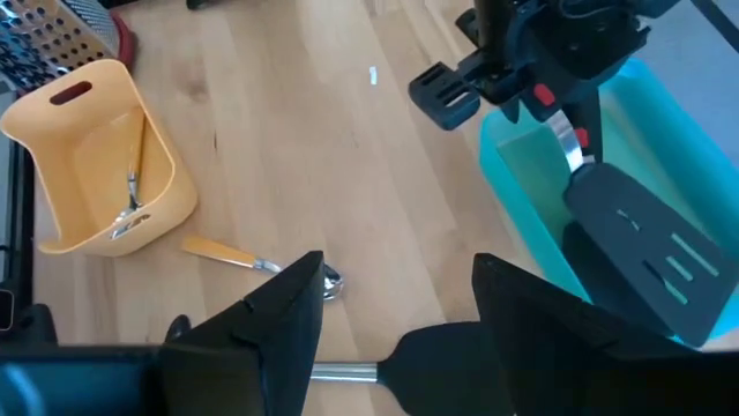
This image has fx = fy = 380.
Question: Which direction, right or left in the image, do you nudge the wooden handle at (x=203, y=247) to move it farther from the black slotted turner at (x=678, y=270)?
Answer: left

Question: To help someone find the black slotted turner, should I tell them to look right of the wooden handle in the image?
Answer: yes

